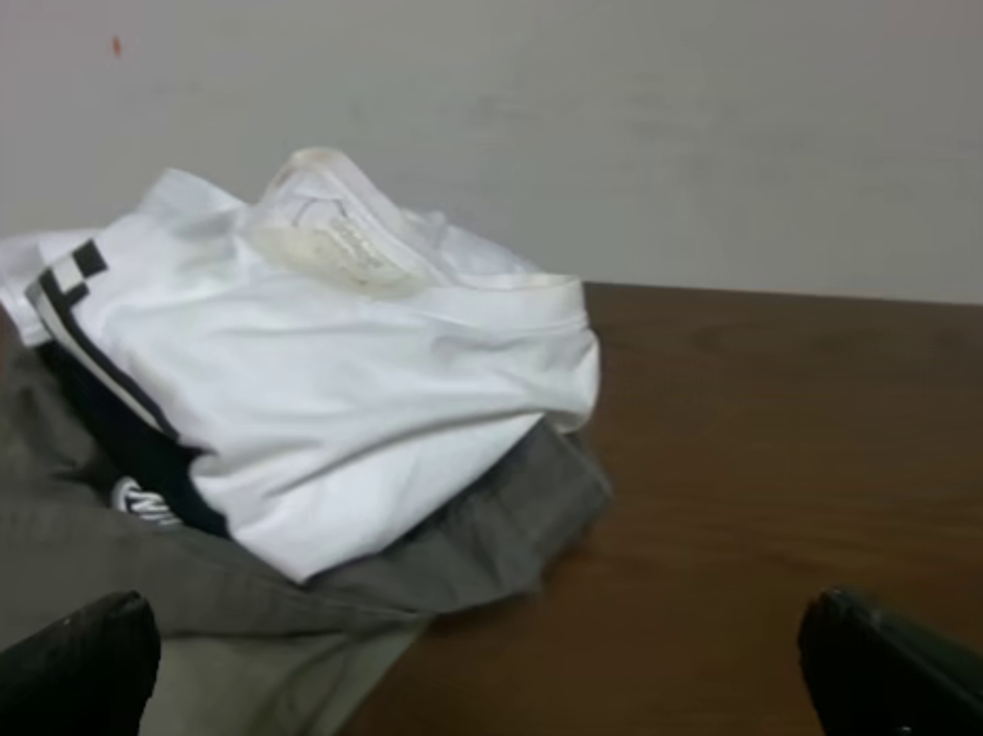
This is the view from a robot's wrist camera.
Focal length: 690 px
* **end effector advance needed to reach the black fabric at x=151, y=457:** 14cm
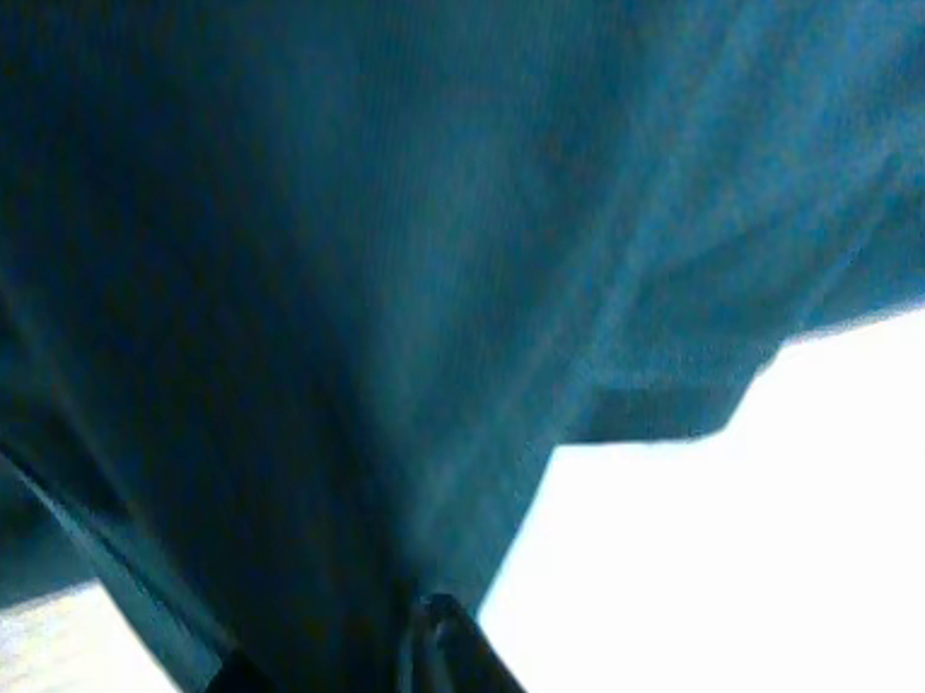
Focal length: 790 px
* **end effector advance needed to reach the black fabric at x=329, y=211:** 8cm
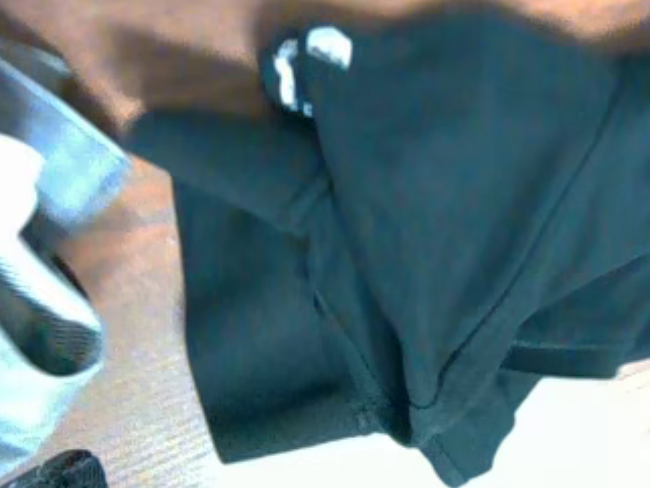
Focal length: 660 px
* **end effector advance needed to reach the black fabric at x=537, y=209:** 21cm
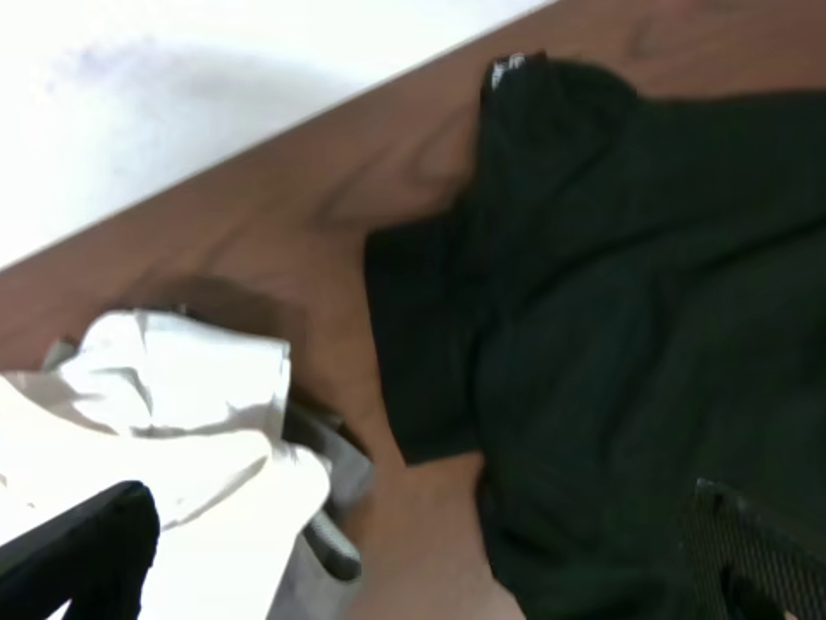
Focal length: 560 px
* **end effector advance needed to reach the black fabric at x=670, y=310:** 32cm
